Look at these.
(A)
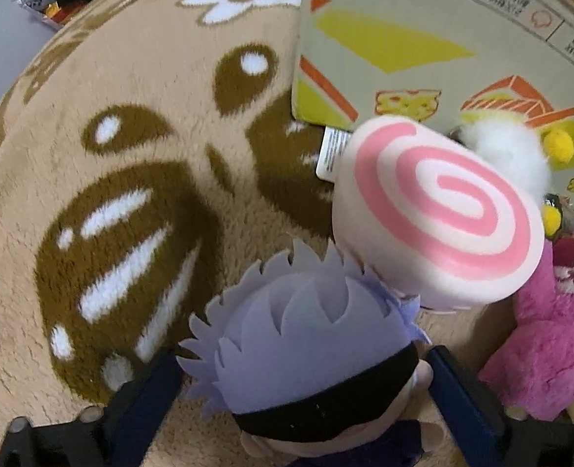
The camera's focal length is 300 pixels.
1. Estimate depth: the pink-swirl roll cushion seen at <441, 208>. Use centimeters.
8.3 centimetres
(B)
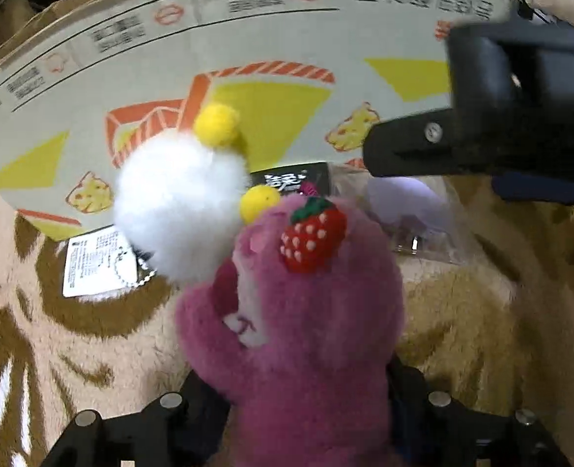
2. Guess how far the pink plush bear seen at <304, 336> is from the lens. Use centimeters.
7.2 centimetres
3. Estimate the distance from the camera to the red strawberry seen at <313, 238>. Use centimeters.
6.9 centimetres
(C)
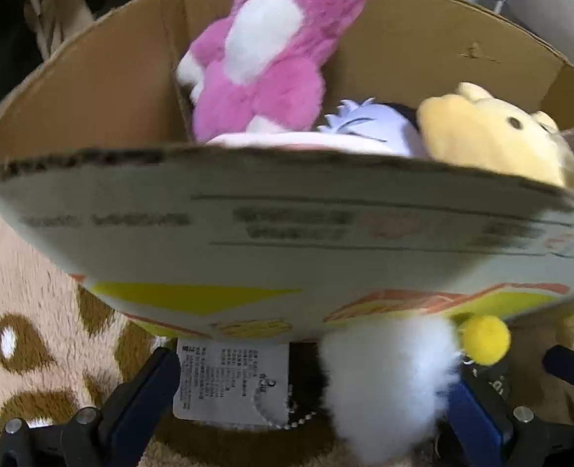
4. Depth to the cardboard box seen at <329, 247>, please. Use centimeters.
4.7 centimetres
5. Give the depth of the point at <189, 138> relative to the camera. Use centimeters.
16.8 centimetres
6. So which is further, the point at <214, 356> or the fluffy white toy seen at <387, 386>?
the point at <214, 356>
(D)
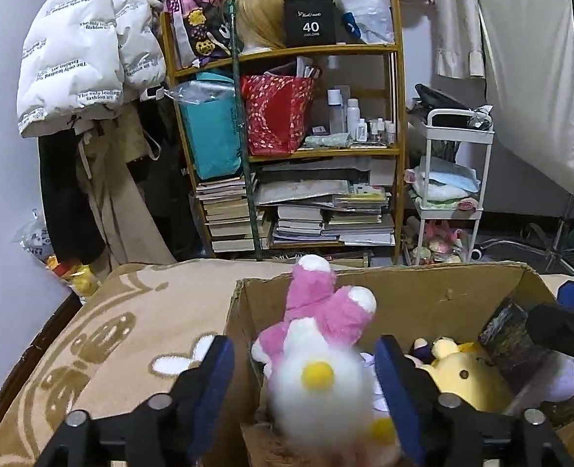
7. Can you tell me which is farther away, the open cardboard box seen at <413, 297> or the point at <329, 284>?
the open cardboard box seen at <413, 297>
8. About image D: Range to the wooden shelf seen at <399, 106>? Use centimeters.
78.0 centimetres
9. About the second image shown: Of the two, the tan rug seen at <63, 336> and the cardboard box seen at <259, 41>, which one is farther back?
the tan rug
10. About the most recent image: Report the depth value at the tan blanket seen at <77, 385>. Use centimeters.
26.8 centimetres
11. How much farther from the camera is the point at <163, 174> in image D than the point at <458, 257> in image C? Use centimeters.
98.1 centimetres
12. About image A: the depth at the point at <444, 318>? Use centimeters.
12.4 centimetres
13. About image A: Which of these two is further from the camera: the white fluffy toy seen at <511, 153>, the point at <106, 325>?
the point at <106, 325>
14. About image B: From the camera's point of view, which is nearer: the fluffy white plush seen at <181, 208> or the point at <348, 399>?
the point at <348, 399>
